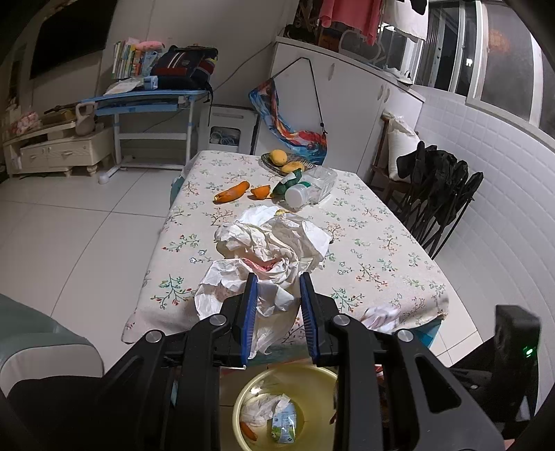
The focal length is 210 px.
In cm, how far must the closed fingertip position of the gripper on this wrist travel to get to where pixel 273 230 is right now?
3.4

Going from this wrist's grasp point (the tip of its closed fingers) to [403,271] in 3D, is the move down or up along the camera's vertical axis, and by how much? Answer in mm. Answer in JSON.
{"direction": "down", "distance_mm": 45}

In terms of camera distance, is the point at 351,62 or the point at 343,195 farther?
the point at 351,62

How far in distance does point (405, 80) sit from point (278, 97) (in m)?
0.972

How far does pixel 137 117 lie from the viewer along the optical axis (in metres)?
1.189

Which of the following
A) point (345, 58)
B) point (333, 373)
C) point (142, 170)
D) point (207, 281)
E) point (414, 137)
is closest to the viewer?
point (207, 281)

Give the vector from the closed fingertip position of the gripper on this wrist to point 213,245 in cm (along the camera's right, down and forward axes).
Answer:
(-8.4, -0.8, 15.0)

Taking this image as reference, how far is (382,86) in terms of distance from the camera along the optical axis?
1.126 metres

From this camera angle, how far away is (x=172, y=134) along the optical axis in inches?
47.73

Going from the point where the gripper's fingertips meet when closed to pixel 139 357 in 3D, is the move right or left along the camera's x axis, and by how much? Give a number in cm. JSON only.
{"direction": "left", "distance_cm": 4.5}

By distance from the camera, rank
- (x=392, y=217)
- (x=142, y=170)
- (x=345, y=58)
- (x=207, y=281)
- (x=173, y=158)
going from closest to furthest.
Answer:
(x=207, y=281) → (x=392, y=217) → (x=345, y=58) → (x=142, y=170) → (x=173, y=158)

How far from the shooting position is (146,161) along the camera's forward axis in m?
1.362

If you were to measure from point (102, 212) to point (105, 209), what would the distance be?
0.031 m

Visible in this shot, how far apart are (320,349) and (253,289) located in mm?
49

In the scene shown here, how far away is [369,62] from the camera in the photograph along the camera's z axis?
3.989 ft

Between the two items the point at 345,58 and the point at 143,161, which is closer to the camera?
the point at 345,58

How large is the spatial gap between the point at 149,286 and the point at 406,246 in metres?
0.444

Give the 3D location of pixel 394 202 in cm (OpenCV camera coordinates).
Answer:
(90.6, -17.7, 144.8)

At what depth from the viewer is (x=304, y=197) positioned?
1.266 feet

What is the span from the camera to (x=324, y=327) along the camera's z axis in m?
0.073

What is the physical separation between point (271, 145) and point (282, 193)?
1047 mm

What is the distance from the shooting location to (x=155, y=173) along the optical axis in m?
1.289

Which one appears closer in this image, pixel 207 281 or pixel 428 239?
pixel 207 281

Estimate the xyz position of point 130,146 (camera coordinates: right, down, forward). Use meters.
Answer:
(-1.161, -0.631, 1.341)

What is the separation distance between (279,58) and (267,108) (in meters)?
0.345

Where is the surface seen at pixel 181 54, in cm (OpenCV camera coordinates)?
(-50.7, -91.5, 78.6)

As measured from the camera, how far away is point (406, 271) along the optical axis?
0.313 m
